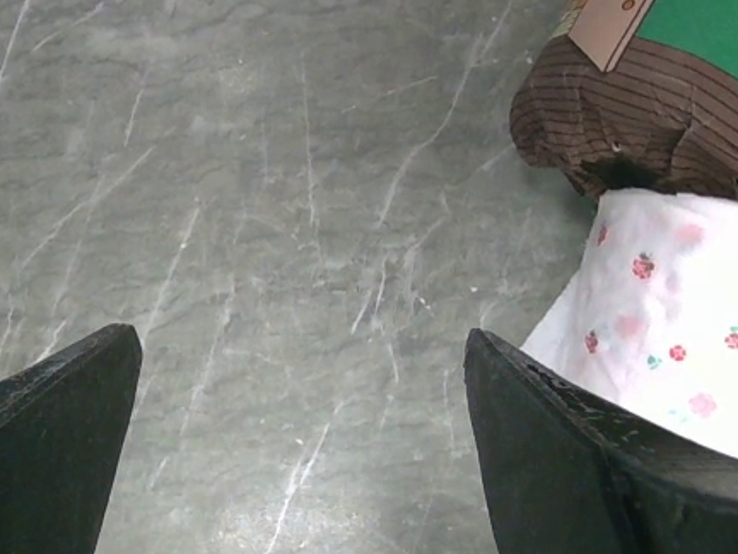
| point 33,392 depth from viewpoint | 3.9 inches |
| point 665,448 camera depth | 3.3 inches |
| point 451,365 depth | 13.7 inches |
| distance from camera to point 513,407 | 4.3 inches |
